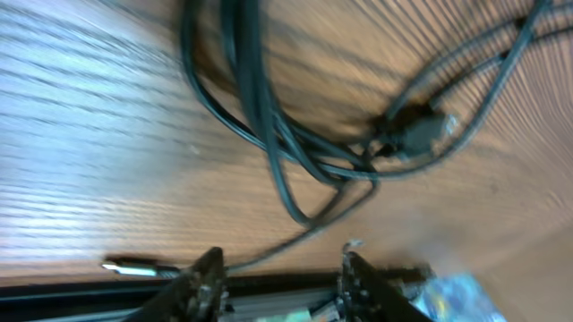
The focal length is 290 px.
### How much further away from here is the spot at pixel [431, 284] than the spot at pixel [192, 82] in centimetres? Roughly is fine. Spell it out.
Seventy-seven centimetres.

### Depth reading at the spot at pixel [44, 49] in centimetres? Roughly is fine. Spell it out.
Eight centimetres.

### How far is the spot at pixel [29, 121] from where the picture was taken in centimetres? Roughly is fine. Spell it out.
Nine centimetres.

